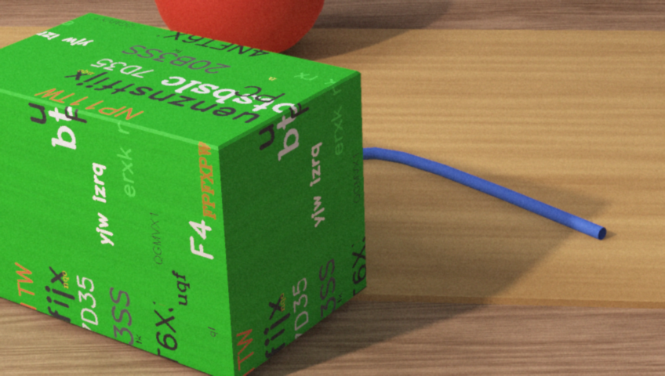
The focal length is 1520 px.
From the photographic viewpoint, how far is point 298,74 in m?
0.472

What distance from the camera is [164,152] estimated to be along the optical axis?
435 millimetres

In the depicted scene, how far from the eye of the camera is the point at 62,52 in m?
0.498

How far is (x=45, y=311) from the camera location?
19.55 inches

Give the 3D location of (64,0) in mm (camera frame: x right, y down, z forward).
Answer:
(-143, -100, 811)

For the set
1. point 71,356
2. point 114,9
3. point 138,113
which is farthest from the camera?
point 114,9

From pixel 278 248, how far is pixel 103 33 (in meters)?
0.109

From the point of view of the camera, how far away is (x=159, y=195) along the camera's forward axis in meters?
0.443

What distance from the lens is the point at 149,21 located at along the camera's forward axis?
30.49 inches

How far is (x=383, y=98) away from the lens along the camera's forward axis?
66.1 centimetres

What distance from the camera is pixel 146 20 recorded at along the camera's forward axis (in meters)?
0.776

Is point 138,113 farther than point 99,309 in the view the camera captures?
No

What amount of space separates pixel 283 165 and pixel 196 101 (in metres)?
0.033

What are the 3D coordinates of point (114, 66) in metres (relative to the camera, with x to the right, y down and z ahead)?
(-0.069, -0.039, 0.484)

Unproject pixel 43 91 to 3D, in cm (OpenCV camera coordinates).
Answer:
(-8.9, -3.0, 46.6)

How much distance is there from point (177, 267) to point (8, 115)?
74 millimetres

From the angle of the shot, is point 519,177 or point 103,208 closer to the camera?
point 103,208

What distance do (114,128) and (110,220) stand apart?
32 millimetres

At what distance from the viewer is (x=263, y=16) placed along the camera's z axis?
2.202ft

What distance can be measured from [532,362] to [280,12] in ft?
0.853

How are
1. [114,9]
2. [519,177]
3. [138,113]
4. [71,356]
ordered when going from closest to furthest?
1. [138,113]
2. [71,356]
3. [519,177]
4. [114,9]

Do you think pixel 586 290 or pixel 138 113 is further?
pixel 586 290

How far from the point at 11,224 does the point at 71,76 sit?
0.053 meters
